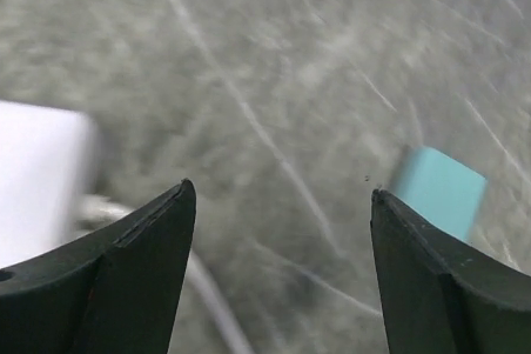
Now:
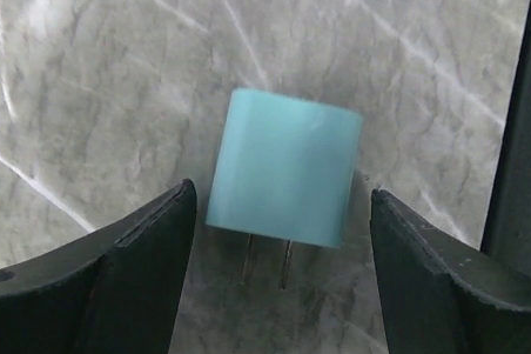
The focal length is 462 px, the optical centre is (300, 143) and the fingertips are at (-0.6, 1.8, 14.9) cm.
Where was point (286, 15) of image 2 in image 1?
[442, 117]
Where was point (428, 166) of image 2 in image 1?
[509, 230]
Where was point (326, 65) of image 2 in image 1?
[460, 153]
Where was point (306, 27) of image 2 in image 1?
[452, 128]
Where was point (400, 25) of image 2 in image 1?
[506, 143]
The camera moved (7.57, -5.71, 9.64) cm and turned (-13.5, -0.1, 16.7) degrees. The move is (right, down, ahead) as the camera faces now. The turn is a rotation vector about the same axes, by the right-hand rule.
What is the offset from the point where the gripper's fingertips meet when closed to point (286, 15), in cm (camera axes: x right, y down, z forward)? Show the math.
In image 1: (442, 117)
Lens distortion: small
With the camera's turn undone = (442, 117) rotated by (13.5, 0.1, -16.7) degrees = (420, -37)
Shift in x = 420 - 286 = 134 px
Pixels from centre = 420 - 300 = 120 px
Depth = (focal length · move right - pixels from centre · move ahead) / shift = (462 · 7.57 - 120 · 9.64) / 134 = (3497.34 - 1156.8) / 134 = 2340.54 / 134 = 17.5 cm
Right of the camera = (x - centre x) · depth / focal length = (286 - 300) · 17.5 / 462 = -0.5 cm
Down from the camera = (y - centre y) · depth / focal length = (15 - 143) · 17.5 / 462 = -4.8 cm
From the fingertips = (right, down, depth) - fingertips = (-0.5, -4.8, 17.5) - (-0.6, 1.8, 14.9) = (0.1, -6.6, 2.6) cm
Between the fingers? no
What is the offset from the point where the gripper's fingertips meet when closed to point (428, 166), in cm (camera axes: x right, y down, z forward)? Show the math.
In image 1: (509, 230)
Lens distortion: small
With the camera's turn undone = (509, 230) rotated by (13.5, 0.1, -16.7) degrees = (510, 58)
Shift in y = 58 - 166 = -108 px
Pixels from centre = 58 - 143 = -85 px
Depth = (focal length · move down - pixels from centre · move ahead) / shift = (462 · (-5.71) - (-85) · 9.64) / (-108) = (-2638.02 - (-819.4)) / (-108) = -1818.62 / (-108) = 16.8 cm
Right of the camera = (x - centre x) · depth / focal length = (428 - 300) · 16.8 / 462 = 4.7 cm
Down from the camera = (y - centre y) · depth / focal length = (166 - 143) · 16.8 / 462 = 0.8 cm
From the fingertips = (right, down, depth) - fingertips = (4.7, 0.8, 16.8) - (-0.6, 1.8, 14.9) = (5.3, -1.0, 1.9) cm
Between the fingers? no
